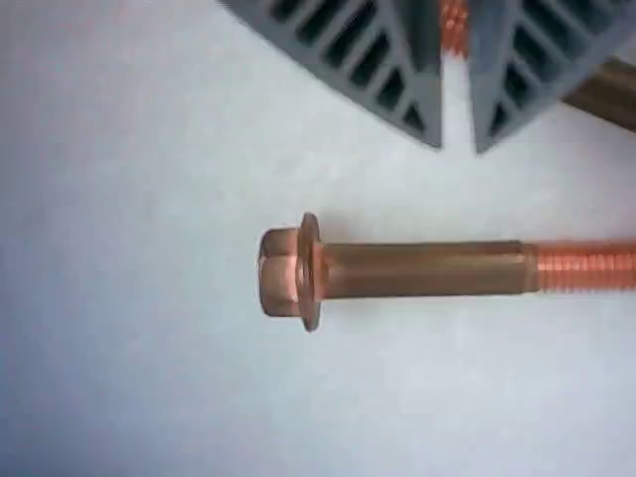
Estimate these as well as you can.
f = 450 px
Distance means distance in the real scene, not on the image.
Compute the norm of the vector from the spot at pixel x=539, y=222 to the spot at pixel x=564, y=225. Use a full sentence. The direct distance between the spot at pixel x=539, y=222 and the spot at pixel x=564, y=225 works out to 1.1 cm.
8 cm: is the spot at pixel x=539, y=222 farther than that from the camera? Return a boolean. true
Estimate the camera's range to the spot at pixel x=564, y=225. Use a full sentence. The z-distance from the camera to the spot at pixel x=564, y=225 is 19.5 cm.
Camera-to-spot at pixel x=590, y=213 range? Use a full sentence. The spot at pixel x=590, y=213 has a depth from the camera of 19.7 cm.
